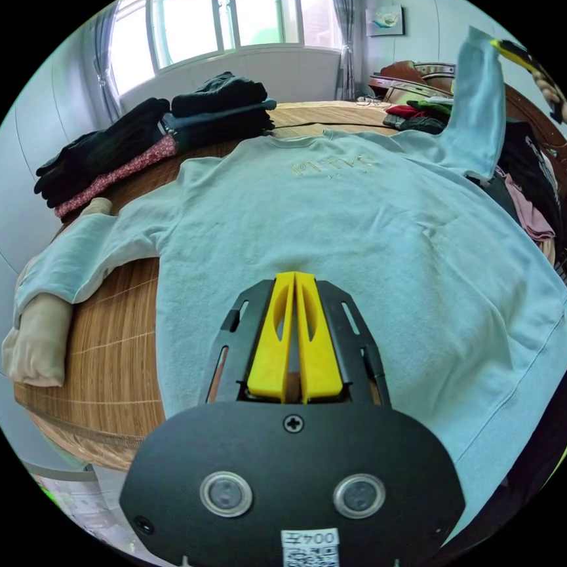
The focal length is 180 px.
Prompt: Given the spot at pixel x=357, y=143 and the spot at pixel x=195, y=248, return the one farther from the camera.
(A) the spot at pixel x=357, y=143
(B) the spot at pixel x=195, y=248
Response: A

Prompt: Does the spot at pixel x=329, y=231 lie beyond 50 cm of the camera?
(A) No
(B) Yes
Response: A

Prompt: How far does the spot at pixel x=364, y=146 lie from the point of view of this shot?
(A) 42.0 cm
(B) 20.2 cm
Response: A

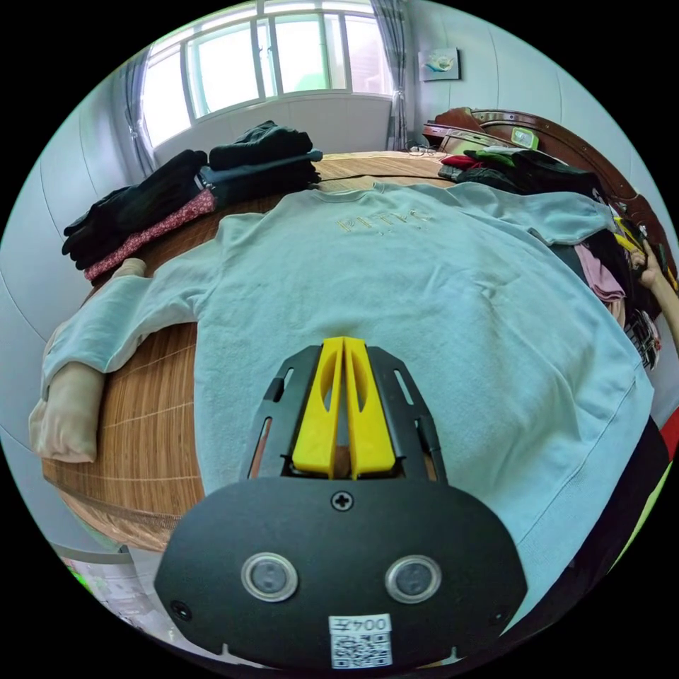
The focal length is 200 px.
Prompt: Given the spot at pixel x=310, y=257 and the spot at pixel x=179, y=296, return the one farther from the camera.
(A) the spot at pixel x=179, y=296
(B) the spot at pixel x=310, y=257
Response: B

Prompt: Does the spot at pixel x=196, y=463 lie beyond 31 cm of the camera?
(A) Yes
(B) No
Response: B

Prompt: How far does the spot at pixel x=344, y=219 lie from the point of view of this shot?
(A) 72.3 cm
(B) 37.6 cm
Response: B

